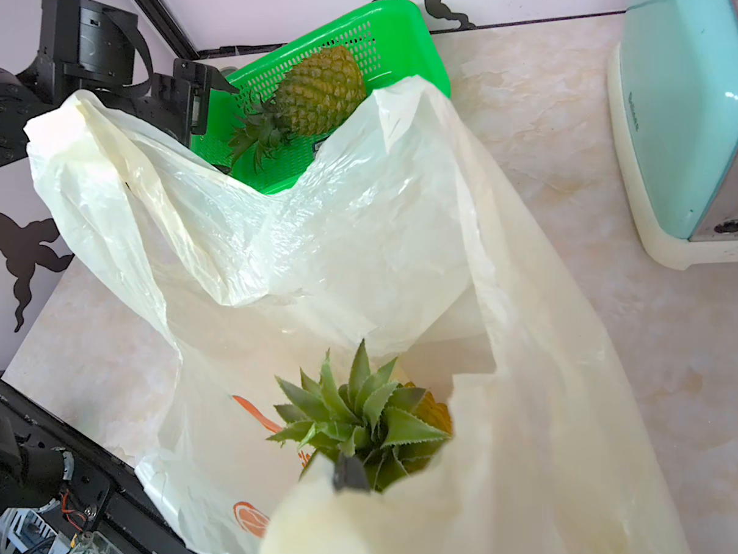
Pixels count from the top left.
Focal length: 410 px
Which of the point at (669,350) and the point at (680,65) is at the greater distance from the camera?

point at (669,350)

So how far is the point at (128,7) from the point at (23,103) (meters)? Leave out the unit.

0.646

Depth estimate for the point at (23,103), please. In meters, please. Leave out the unit.

0.303

Give me the depth of the point at (626,199). In meters, please. Leave out the unit.

0.458

Need depth of the point at (370,37) from the camera. In meters, please. Leave out the unit.

0.596

Determine the distance from the point at (226,112) to the point at (669,350). In meters, please. Leave out the unit.

0.633

